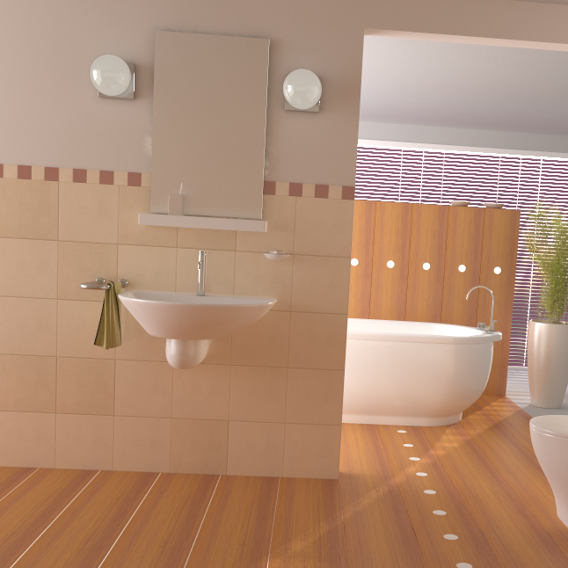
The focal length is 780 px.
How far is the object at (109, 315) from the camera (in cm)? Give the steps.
Edges: (119, 283), (106, 349)
Physical size ~ 29.7 cm
Size in the image = sqrt((119 - 106)**2 + (349 - 283)**2) = 67 px
Depth = focal length * physical size / size in the image = 780 * 29.7 / 67 = 345.8 cm
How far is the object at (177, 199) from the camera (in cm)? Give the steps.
Edges: (180, 183), (180, 215)
Physical size ~ 14.5 cm
Size in the image = 215 - 183 = 32 px
Depth = focal length * physical size / size in the image = 780 * 14.5 / 32 = 353.4 cm
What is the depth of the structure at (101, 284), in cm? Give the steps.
Edges: (81, 283), (126, 286)
Physical size ~ 20.1 cm
Size in the image = sqrt((126 - 81)**2 + (286 - 283)**2) = 45 px
Depth = focal length * physical size / size in the image = 780 * 20.1 / 45 = 348.4 cm
